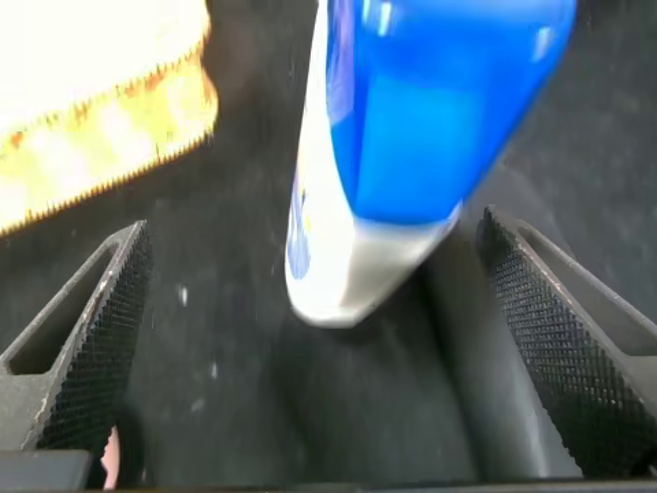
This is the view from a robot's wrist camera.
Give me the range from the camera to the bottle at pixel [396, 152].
6.9 cm.
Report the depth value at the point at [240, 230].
21.6 cm.
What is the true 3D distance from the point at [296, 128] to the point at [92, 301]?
17.5 cm.
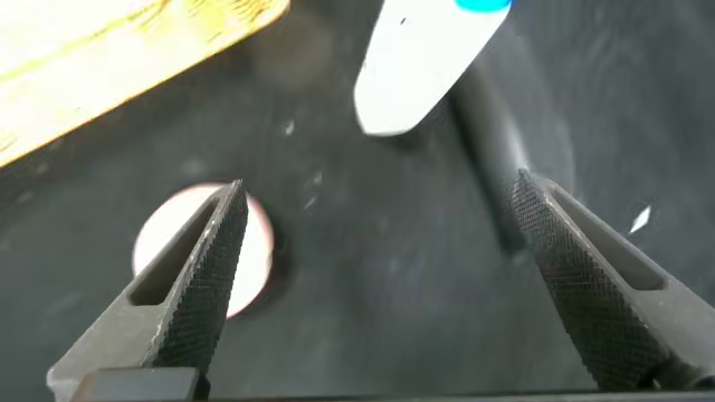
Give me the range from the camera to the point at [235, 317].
20.9 cm.
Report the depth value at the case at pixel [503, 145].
25.8 cm.
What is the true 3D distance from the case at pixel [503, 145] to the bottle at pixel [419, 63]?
13.5 cm.
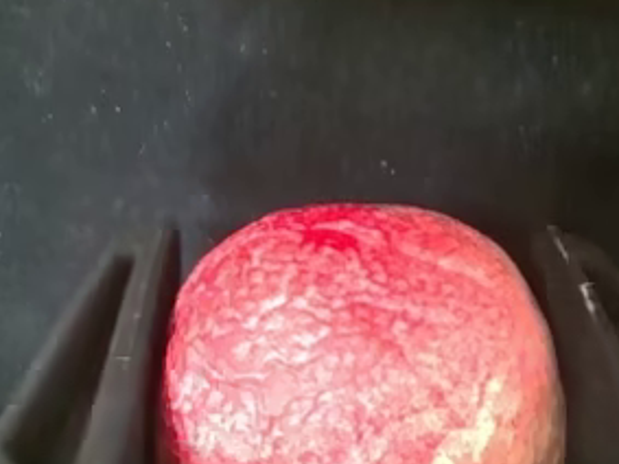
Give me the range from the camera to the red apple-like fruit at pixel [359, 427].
8.8 cm.
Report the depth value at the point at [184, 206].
13.3 cm.
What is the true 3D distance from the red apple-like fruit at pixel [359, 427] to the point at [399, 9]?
6.8 cm.
